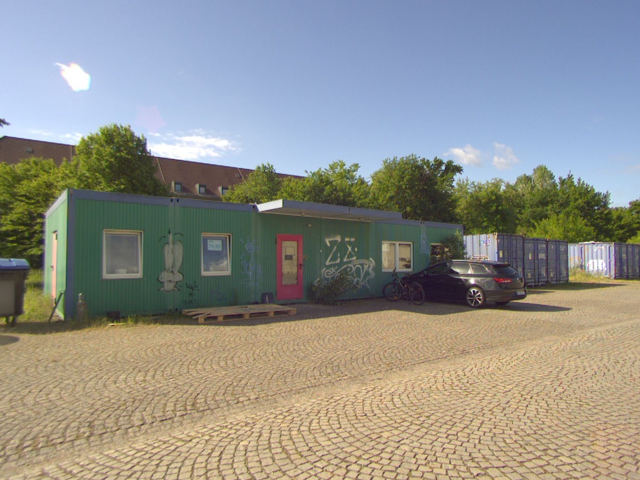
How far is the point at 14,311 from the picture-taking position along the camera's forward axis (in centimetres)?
985

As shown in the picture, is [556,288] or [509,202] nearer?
[556,288]

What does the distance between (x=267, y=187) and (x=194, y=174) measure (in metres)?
20.5

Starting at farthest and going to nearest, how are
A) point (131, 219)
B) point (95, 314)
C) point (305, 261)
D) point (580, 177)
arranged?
point (580, 177), point (305, 261), point (131, 219), point (95, 314)

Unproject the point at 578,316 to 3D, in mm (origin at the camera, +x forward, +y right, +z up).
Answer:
(10145, 6511, -1850)

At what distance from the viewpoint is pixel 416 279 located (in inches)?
518

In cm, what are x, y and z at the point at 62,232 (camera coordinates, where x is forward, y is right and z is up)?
(954, -591, 15)

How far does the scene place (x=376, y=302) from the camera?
1252 centimetres

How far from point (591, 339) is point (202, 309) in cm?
851

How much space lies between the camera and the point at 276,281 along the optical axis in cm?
1298

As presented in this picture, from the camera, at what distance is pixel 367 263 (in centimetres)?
1539

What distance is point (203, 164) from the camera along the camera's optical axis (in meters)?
77.0

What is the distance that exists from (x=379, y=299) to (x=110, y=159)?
27489 millimetres

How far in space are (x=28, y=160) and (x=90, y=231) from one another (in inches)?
2006

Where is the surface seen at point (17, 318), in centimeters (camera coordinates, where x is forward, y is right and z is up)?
(926, -673, -169)

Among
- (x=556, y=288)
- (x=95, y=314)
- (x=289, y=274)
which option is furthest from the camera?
(x=556, y=288)

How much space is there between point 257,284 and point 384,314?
423 cm

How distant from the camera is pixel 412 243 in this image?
1706cm

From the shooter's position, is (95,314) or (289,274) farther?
(289,274)

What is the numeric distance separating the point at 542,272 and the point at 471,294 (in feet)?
42.9

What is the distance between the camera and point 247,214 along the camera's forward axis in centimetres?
1238

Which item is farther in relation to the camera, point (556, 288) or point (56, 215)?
point (556, 288)

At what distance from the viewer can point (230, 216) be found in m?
12.1
